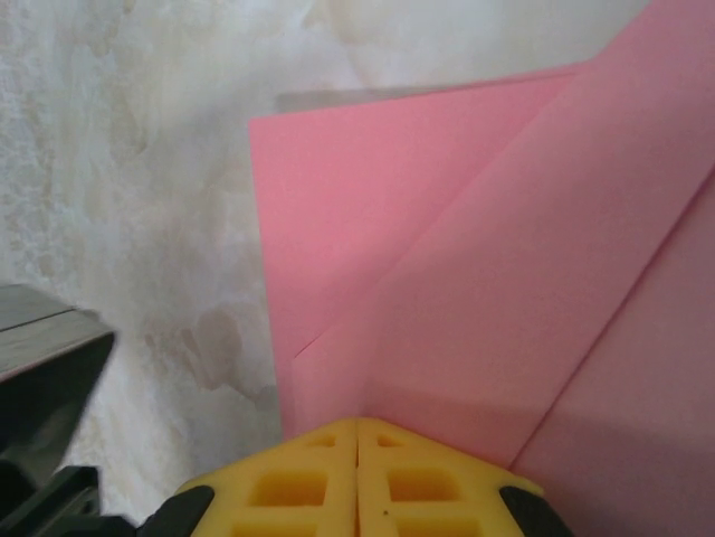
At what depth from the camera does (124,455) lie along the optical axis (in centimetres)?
22.6

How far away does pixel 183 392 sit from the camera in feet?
0.53

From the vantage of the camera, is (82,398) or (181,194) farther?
(181,194)

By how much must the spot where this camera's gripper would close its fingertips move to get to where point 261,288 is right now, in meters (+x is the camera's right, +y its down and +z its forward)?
(-0.026, -0.031, 0.022)

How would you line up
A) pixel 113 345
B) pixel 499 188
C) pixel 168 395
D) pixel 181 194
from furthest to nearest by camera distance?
pixel 168 395, pixel 181 194, pixel 113 345, pixel 499 188

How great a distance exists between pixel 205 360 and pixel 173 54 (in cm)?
9.5

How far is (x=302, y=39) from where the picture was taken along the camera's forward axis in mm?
92

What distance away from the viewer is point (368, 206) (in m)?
0.09

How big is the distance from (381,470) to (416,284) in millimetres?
32

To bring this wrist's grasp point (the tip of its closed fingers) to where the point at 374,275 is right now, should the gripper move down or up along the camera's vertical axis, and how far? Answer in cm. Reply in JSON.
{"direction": "up", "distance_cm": 3.5}

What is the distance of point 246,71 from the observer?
0.11 meters

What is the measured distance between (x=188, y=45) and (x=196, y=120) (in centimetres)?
2.0

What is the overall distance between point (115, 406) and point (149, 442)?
0.04m

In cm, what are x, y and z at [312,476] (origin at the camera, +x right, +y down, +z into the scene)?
(-0.7, 3.2, 7.0)

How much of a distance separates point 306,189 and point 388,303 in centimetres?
3.2

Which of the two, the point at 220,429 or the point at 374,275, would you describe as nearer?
the point at 374,275

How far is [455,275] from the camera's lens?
7.6 centimetres

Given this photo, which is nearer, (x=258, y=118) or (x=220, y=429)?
(x=258, y=118)

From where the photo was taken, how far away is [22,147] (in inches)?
10.99

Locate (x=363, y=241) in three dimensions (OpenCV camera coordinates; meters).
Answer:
(0.001, -0.006, 0.089)

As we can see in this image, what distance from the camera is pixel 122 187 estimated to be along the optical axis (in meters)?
0.17

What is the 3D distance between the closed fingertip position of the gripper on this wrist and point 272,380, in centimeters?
3.6

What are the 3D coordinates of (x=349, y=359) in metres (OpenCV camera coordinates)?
(-0.002, 0.019, 0.096)

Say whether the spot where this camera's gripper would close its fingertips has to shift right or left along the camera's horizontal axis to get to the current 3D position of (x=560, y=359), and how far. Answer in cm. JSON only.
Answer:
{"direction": "right", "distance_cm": 3.0}

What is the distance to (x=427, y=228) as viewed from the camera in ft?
0.26

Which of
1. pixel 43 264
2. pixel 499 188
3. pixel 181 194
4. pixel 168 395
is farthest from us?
pixel 43 264

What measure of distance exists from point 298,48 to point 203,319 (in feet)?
0.28
